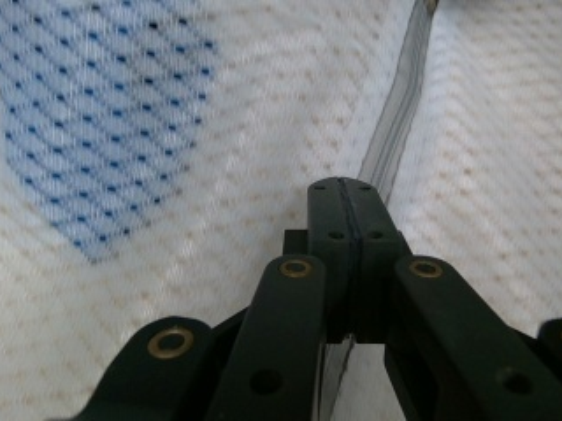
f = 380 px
> the spot at (338, 358) further from lens than the spot at (555, 330)
(Y/N)
Y
> Calculate the distance from the spot at (555, 330) to the spot at (137, 18). (in cm)
10.6
> Any idea how far the spot at (215, 181) is from the spot at (490, 16)? (in cm)
11.1
> How far from the spot at (18, 35) is the spot at (253, 132)? (in cm)
6.0
> When you look at this photo, can you tell me which of the two, the spot at (490, 16) or the spot at (137, 18), is positioned farther away from the camera that took it?
spot at (490, 16)
> What distance is the spot at (253, 132) from the camera at? (in cm)
10.9
> What's the camera's distance to the spot at (18, 35)? (in cm)
9.6
